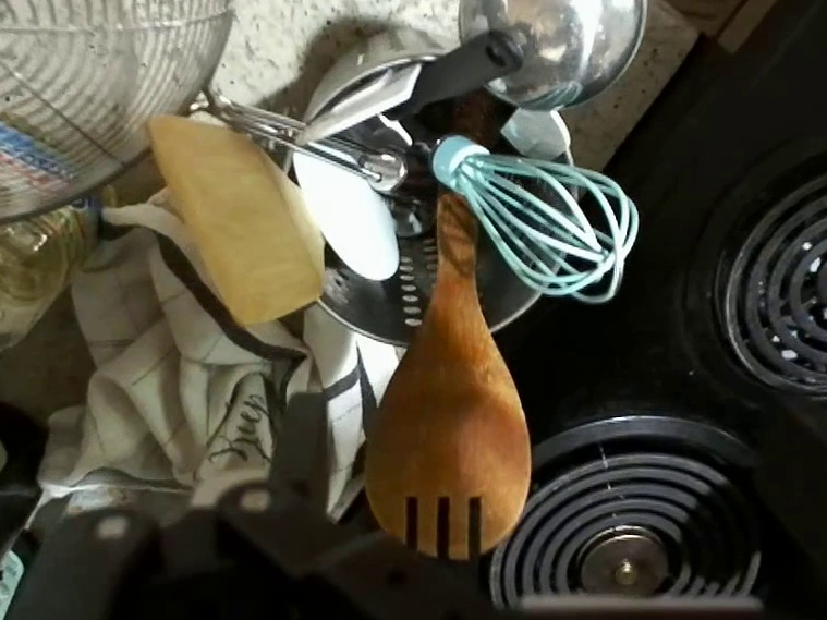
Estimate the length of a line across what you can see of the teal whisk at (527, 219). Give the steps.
Physical size ≈ 4.6 cm
Opposite edges: (513, 273), (543, 160)
Apparent size = √((543 − 513)² + (273 − 160)²) = 117 px
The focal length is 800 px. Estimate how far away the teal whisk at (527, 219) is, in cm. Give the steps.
Distance from the camera = focal length × physical size ÷ apparent size = 800 × 4.6 ÷ 117 = 31.5 cm
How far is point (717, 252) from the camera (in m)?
0.466
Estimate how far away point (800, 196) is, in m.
0.449
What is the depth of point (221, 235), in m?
0.211
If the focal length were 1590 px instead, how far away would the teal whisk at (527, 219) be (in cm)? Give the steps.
Distance from the camera = focal length × physical size ÷ apparent size = 1590 × 4.6 ÷ 117 = 62.5 cm
